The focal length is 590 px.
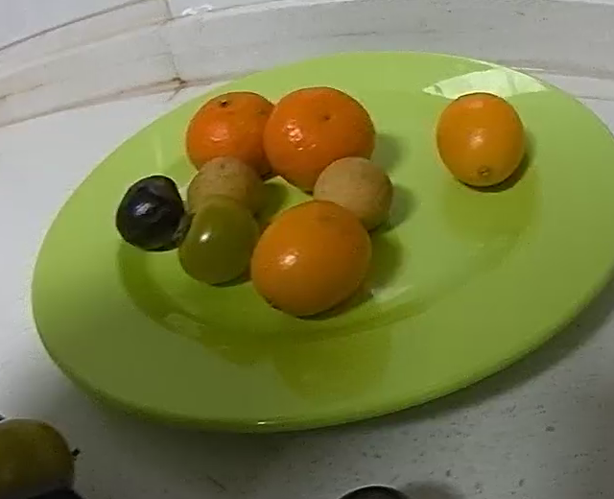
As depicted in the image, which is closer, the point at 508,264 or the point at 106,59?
the point at 508,264

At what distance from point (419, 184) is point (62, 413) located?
0.476 feet

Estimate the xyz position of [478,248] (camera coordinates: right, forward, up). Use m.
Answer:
(0.052, 0.177, 0.001)

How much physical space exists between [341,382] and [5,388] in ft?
0.423

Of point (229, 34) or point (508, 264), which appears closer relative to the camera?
point (508, 264)

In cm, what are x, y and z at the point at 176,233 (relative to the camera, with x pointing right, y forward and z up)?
(-4.7, 20.9, 0.7)

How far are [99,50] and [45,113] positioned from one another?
79 millimetres

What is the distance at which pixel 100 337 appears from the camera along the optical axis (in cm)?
17.1

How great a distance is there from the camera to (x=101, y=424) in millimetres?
165

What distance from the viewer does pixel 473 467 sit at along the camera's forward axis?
0.420 ft

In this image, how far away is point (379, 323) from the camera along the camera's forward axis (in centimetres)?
15.7

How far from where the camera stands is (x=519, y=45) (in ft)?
0.927

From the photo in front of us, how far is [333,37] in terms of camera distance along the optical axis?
0.316 meters

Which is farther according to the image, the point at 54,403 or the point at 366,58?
the point at 366,58

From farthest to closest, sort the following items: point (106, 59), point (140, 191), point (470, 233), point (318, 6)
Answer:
1. point (106, 59)
2. point (318, 6)
3. point (140, 191)
4. point (470, 233)

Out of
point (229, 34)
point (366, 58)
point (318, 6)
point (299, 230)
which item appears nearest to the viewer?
point (299, 230)

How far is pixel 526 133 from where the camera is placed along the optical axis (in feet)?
0.696

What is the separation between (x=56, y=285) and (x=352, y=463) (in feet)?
0.404

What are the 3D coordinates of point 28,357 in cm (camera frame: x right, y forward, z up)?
(-10.3, 19.8, -3.4)

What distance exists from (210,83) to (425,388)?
0.279 m

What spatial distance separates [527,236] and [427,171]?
0.194 ft

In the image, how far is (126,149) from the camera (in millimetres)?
263

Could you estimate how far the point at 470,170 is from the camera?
19.4cm
